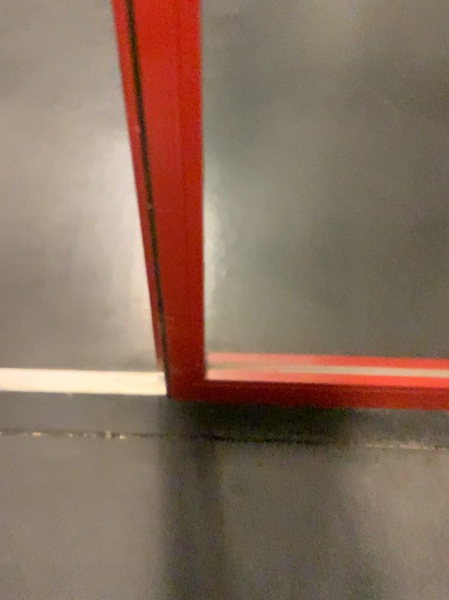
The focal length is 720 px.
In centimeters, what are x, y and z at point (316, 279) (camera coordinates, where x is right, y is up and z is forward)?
(19, 4, 150)

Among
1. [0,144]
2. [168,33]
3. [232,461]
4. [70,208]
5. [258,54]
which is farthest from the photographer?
[258,54]

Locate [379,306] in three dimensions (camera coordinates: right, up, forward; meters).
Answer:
(0.31, -0.01, 1.46)

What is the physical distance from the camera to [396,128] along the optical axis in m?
1.76

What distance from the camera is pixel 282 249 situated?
154 cm

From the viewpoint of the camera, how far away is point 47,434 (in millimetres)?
1307

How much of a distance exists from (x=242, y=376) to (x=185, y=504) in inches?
9.1

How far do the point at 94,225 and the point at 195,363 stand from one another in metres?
0.52

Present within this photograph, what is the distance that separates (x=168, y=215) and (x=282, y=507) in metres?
0.60

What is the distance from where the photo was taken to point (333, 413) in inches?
51.9

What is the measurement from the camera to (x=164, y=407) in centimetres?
133

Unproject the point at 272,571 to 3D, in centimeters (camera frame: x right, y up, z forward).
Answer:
(8, -43, 118)

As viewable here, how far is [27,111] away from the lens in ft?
5.75

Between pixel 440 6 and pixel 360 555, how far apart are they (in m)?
1.57

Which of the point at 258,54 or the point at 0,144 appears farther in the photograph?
the point at 258,54

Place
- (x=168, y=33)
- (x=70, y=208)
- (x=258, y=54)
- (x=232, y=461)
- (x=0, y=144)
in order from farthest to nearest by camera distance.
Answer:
(x=258, y=54)
(x=0, y=144)
(x=70, y=208)
(x=232, y=461)
(x=168, y=33)

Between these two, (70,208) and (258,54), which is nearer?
(70,208)

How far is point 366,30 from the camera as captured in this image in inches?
77.8

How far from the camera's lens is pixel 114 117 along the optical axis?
1.74 meters

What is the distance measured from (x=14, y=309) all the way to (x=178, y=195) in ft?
2.31

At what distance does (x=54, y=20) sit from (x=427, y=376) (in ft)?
4.64

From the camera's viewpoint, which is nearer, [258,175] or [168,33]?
[168,33]

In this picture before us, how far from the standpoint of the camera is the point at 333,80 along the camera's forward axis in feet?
6.08
